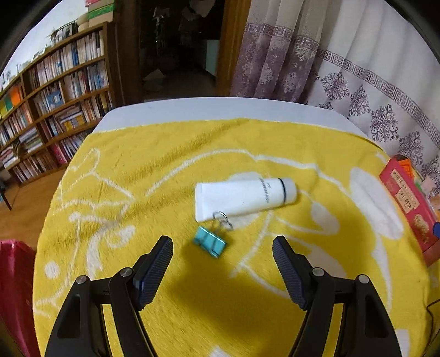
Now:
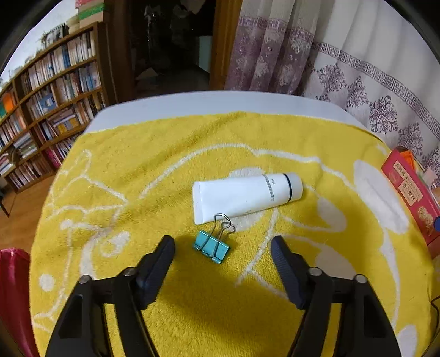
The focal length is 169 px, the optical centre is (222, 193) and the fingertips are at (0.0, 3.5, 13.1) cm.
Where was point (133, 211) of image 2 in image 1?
[139, 207]
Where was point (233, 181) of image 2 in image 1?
[232, 184]
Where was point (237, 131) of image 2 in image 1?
[238, 137]
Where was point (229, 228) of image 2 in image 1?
[227, 226]
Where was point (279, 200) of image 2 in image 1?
[273, 203]
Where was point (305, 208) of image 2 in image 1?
[298, 211]
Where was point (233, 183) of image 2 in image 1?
[232, 185]
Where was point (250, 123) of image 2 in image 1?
[251, 129]
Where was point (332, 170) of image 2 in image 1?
[328, 177]
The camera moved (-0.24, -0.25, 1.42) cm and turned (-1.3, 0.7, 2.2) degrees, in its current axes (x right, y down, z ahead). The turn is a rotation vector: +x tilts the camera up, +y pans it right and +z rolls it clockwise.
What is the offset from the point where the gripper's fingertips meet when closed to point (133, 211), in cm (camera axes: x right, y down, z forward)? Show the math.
In image 1: (139, 207)
Lens distortion: too large to triangulate
Depth ≈ 13.8 cm
Right of the camera ≈ -8.2 cm
Down from the camera ≈ 1.7 cm
From the fingertips = (right, down, depth) - fingertips = (-8.2, 1.7, 13.8) - (0.0, 3.5, 13.1) = (-8.2, -1.8, 0.7) cm
If I closed now, would that point be between the fingertips? no
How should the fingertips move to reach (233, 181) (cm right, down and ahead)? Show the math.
In image 1: (232, 184)
Lens distortion: small
Corrected for the turn = (232, 184) rotated by (1.3, -0.7, -2.2) degrees = (230, 180)
Disparity in x = 230 - 233 = -3 px, too small to triangulate
Depth ≈ 15.3 cm
Right of the camera = (x - centre x) · depth / focal length = (233 - 222) · 15.3 / 169 = 1.0 cm
Down from the camera = (y - centre y) · depth / focal length = (181 - 193) · 15.3 / 169 = -1.1 cm
From the fingertips = (right, down, depth) - fingertips = (1.0, -1.1, 15.3) - (0.0, 3.5, 13.1) = (1.0, -4.6, 2.2) cm
If I closed now, would that point be between the fingertips? no
